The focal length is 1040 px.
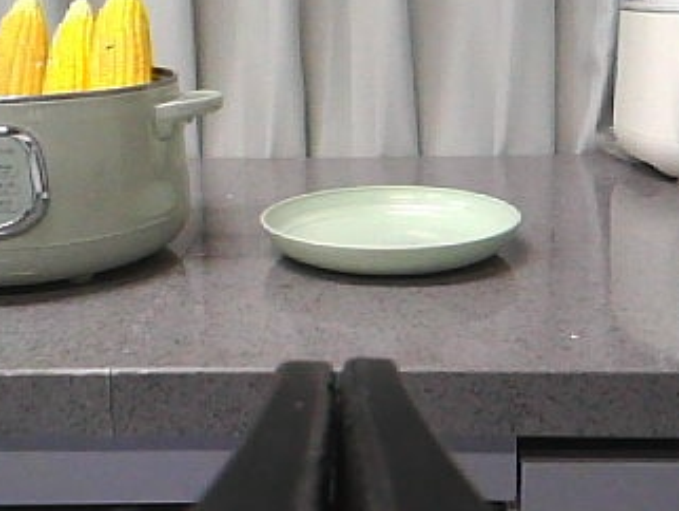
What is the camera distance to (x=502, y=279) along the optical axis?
71.8 centimetres

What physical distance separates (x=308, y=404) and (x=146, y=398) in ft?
1.611

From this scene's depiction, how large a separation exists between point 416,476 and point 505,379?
490mm

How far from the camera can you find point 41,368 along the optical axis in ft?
1.922

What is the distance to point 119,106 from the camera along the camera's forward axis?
27.27 inches

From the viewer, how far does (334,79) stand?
46.08 inches

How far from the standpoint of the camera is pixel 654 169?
1.068 m

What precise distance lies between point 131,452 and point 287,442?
0.526 meters

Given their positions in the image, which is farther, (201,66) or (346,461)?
(201,66)

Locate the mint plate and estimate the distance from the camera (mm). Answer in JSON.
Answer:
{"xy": [393, 226], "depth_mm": 823}

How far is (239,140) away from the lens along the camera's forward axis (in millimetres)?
1188

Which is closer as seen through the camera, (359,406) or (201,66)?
(359,406)

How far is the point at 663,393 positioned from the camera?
572 mm

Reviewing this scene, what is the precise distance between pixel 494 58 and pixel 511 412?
2.127ft

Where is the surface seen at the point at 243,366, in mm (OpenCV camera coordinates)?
(-52, 61, 583)

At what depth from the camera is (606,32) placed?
112.9cm

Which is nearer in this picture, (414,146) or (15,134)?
(15,134)

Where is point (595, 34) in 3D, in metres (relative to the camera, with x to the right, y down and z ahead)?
(0.280, -0.241, 1.137)
